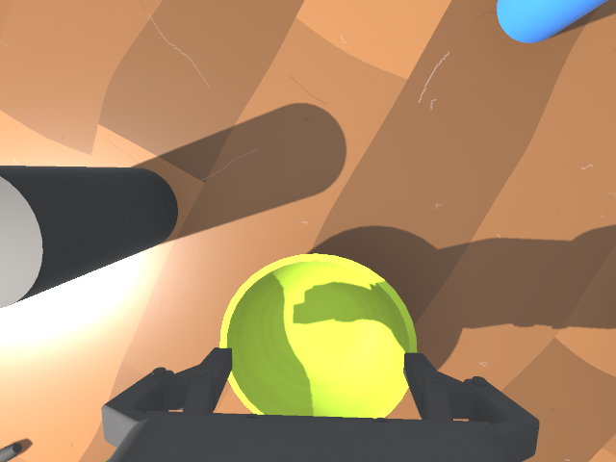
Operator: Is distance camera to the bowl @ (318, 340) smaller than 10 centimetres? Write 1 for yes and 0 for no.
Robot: 0
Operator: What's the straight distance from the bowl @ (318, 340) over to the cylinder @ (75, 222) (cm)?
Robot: 11.7 centimetres
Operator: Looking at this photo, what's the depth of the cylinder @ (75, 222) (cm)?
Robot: 11.2 centimetres
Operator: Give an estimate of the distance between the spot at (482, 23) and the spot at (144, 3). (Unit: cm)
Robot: 14.9 centimetres
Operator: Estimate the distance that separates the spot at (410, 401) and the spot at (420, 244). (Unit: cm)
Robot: 8.1 centimetres
